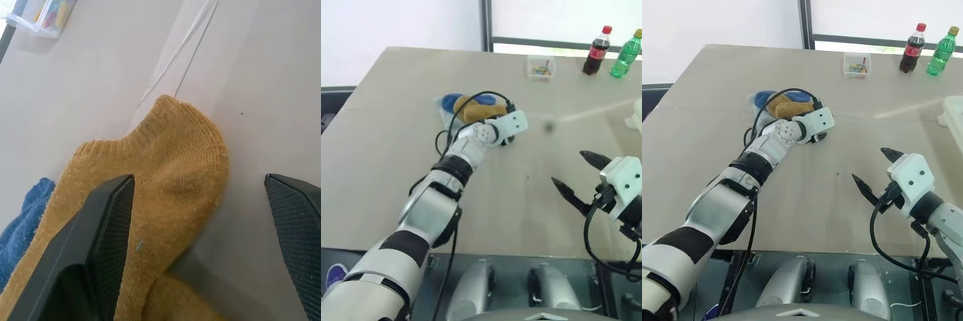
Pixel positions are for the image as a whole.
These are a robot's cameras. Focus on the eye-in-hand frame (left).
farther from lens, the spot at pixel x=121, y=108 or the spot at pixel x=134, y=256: The spot at pixel x=121, y=108
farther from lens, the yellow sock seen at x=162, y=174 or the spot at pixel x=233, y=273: The yellow sock seen at x=162, y=174
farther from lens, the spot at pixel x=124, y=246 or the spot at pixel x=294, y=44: The spot at pixel x=294, y=44
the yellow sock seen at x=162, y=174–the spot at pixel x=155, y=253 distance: 0.04 meters
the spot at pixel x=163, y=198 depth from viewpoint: 0.12 meters
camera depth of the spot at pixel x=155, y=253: 0.10 meters
